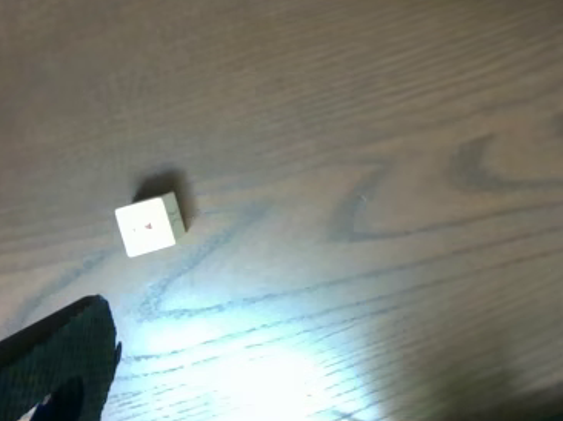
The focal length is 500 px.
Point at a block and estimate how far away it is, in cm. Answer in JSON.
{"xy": [149, 220], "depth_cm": 30.2}
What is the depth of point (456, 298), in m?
0.348
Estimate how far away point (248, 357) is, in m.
0.340
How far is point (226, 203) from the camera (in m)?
0.336
